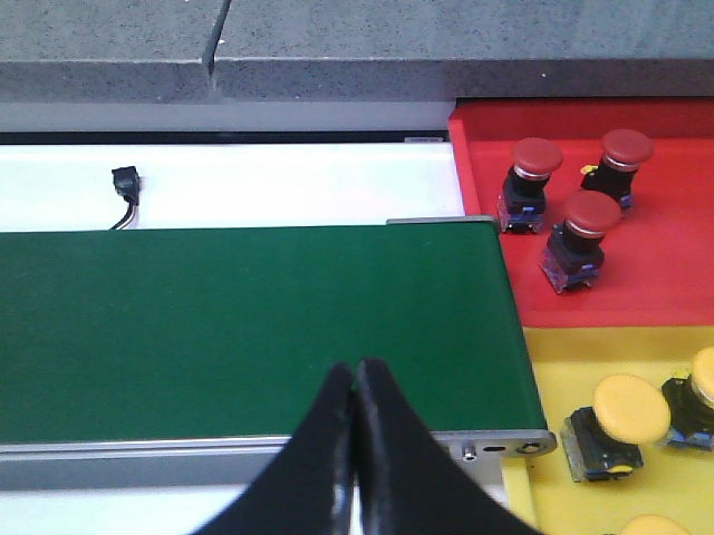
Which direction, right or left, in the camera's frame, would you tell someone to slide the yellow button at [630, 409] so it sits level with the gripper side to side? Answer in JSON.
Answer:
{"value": "left"}
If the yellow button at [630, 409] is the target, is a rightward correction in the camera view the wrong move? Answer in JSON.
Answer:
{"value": "no"}
